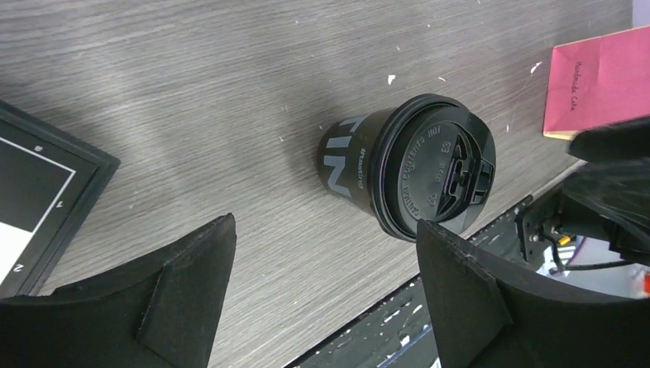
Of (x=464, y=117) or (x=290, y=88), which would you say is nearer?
(x=464, y=117)

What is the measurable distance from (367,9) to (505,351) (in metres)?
0.278

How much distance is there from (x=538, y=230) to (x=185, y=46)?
455 mm

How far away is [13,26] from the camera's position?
17.9 centimetres

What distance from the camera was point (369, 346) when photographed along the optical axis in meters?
0.335

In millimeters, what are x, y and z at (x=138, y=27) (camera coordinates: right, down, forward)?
(-109, -91, 207)

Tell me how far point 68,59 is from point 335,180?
0.169m

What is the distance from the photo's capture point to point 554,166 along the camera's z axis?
0.475 m

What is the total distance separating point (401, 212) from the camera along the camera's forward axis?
196 mm

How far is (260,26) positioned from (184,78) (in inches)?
2.53

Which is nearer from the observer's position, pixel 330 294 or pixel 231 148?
pixel 231 148

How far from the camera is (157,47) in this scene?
0.214 metres

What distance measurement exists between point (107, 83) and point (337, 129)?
14.6 centimetres

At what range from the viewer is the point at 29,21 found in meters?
0.182

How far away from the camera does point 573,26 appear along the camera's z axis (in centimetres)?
45.8

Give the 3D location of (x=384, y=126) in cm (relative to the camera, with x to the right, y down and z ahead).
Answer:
(3.3, -3.1, 19.4)

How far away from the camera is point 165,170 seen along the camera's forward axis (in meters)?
0.225

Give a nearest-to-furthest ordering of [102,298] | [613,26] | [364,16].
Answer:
[102,298], [364,16], [613,26]

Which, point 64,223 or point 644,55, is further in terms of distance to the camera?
point 644,55

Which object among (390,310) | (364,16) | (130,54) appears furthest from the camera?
(390,310)

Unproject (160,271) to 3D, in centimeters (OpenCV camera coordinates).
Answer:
(-4.0, 2.1, 8.7)

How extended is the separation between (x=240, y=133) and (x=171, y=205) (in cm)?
6.5

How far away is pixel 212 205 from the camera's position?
9.58 inches
